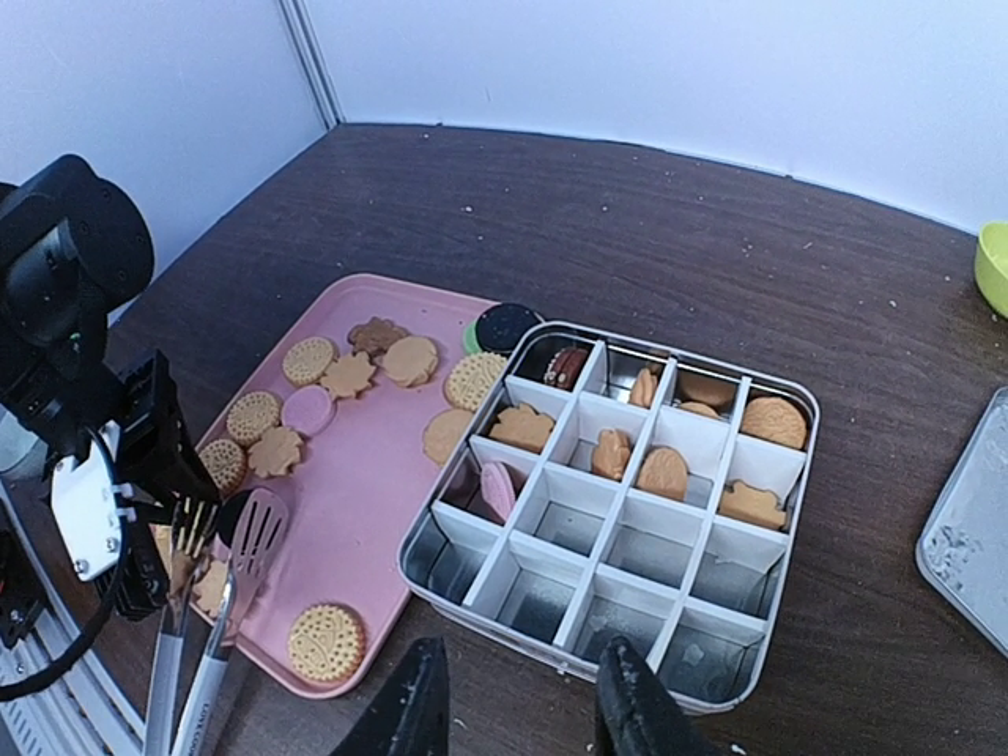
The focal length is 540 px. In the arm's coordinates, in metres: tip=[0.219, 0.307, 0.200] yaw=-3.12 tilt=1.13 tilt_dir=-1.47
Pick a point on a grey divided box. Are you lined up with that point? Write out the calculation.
Grey divided box: at (596, 558)
Spot straight below the gripper: (583, 717)
Error right in the picture ~ 0.013 m
Error up in the picture ~ 0.071 m
Picture right, in the arm's axes = (cos(yaw), sin(yaw)) = (cos(-3.12), sin(-3.12)) = (-1.000, -0.022)
Picture up, in the arm's axes = (-sin(yaw), cos(yaw)) = (0.022, -1.000)
Move = error right * picture right + error up * picture up = 0.013 * (-1.000, -0.022) + 0.071 * (0.022, -1.000) = (-0.011, -0.071) m
Goal = tip + move = (0.219, 0.307) + (-0.011, -0.071) = (0.208, 0.236) m
Length of the move = sqrt((-0.011)**2 + (-0.071)**2) = 0.072 m
Lined up (within 0.02 m)? 0.072 >= 0.02, so no
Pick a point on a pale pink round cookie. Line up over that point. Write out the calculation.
Pale pink round cookie: at (309, 408)
Spot straight below the gripper: (583, 717)
Error right in the picture ~ -0.188 m
Error up in the picture ~ 0.209 m
Picture right, in the arm's axes = (cos(yaw), sin(yaw)) = (cos(-3.12), sin(-3.12)) = (-1.000, -0.022)
Picture up, in the arm's axes = (-sin(yaw), cos(yaw)) = (0.022, -1.000)
Move = error right * picture right + error up * picture up = -0.188 * (-1.000, -0.022) + 0.209 * (0.022, -1.000) = (0.193, -0.205) m
Goal = tip + move = (0.219, 0.307) + (0.193, -0.205) = (0.412, 0.102) m
Length of the move = sqrt(0.193**2 + (-0.205)**2) = 0.282 m
Already lined up (within 0.02 m)? 0.282 >= 0.02, so no
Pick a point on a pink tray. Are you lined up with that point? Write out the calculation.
Pink tray: at (358, 489)
Spot straight below the gripper: (583, 717)
Error right in the picture ~ -0.139 m
Error up in the picture ~ 0.144 m
Picture right, in the arm's axes = (cos(yaw), sin(yaw)) = (cos(-3.12), sin(-3.12)) = (-1.000, -0.022)
Picture up, in the arm's axes = (-sin(yaw), cos(yaw)) = (0.022, -1.000)
Move = error right * picture right + error up * picture up = -0.139 * (-1.000, -0.022) + 0.144 * (0.022, -1.000) = (0.142, -0.141) m
Goal = tip + move = (0.219, 0.307) + (0.142, -0.141) = (0.361, 0.166) m
Length of the move = sqrt(0.142**2 + (-0.141)**2) = 0.200 m
Lined up (within 0.02 m)? 0.200 >= 0.02, so no
